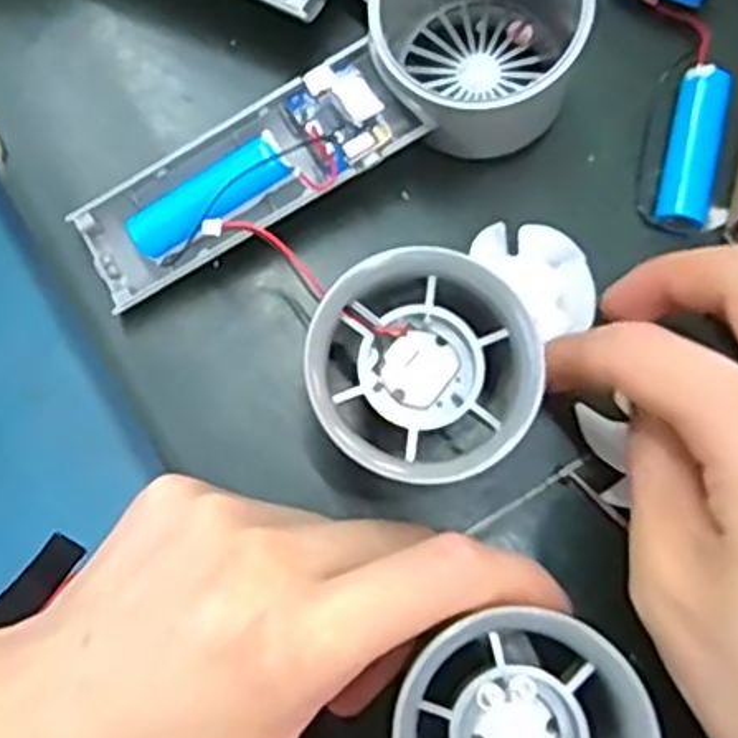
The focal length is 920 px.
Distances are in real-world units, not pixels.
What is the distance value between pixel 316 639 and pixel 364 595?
1.4 cm

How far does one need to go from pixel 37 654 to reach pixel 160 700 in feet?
0.13

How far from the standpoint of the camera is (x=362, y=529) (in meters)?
0.24

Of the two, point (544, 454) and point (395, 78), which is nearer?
point (395, 78)

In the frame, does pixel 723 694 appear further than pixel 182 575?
No

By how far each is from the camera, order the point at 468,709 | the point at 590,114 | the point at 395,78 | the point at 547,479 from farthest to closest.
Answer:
the point at 590,114 → the point at 547,479 → the point at 395,78 → the point at 468,709

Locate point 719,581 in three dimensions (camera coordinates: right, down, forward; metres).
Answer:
(0.069, 0.042, 0.193)

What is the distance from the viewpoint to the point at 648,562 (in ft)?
0.69

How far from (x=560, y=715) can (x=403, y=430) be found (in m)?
0.07

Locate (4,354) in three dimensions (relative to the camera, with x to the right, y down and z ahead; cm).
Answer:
(-41.4, -1.8, 102.0)

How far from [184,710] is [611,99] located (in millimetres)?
223

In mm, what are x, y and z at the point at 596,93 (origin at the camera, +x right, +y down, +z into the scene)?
(75, -91, 302)

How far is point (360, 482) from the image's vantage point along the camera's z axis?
290 millimetres

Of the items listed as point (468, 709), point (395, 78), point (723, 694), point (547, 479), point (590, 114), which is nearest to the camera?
point (723, 694)

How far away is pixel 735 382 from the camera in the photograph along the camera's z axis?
20.1 cm

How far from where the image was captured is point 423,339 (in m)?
0.24

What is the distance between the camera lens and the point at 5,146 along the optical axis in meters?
0.28

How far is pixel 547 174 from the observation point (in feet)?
0.99

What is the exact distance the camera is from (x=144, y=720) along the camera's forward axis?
21.2cm

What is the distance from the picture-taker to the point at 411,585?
0.21 m

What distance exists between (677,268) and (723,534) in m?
0.08

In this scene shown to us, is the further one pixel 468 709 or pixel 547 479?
pixel 547 479

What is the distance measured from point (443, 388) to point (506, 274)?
5.4 cm
